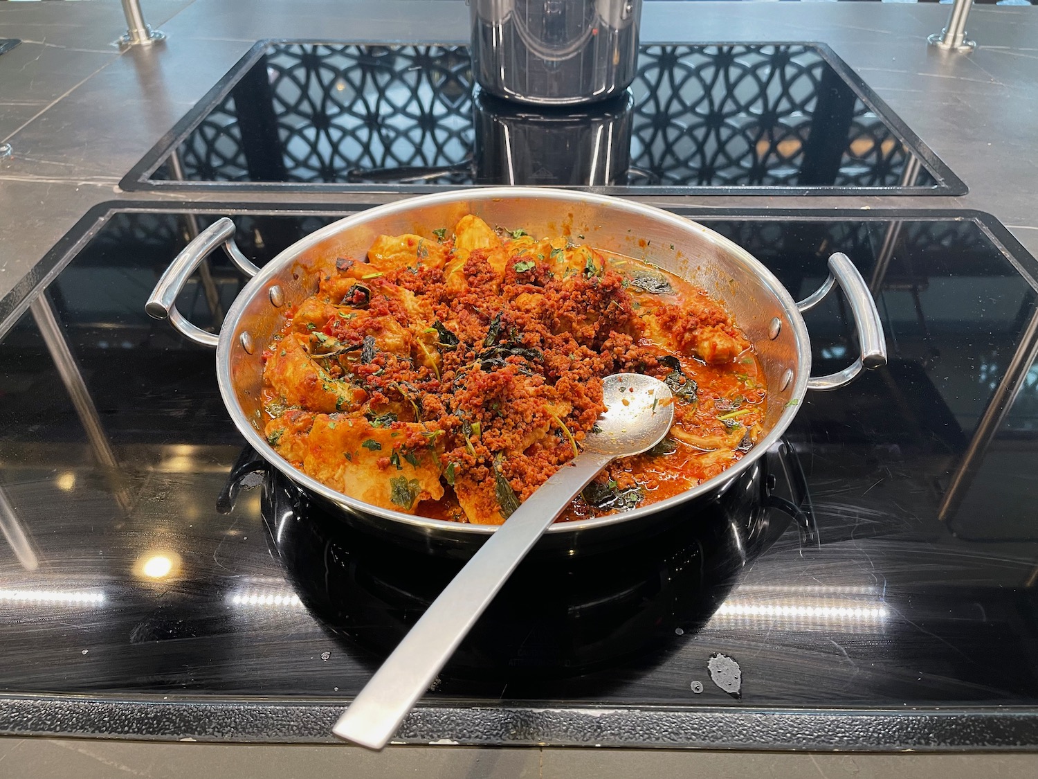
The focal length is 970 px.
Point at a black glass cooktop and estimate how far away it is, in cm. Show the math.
Location: (545, 147)
Endpoints: (178, 129), (962, 185)
Span in pixels = sqrt((962 - 178)^2 + (185 - 129)^2) = 786 px
Actual span ≈ 68.8 cm
Depth = focal length * actual span / span in pixels = 970 * 68.8 / 786 = 84.9 cm
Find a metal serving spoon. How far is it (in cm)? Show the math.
Location: (500, 557)
Endpoints: (348, 737), (656, 379)
Span in pixels = sqrt((656 - 348)^2 + (737 - 379)^2) = 472 px
Actual span ≈ 19.3 cm
Depth = focal length * actual span / span in pixels = 970 * 19.3 / 472 = 39.7 cm
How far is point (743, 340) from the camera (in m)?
0.586
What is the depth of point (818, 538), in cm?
49.2
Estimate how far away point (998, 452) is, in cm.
54.4
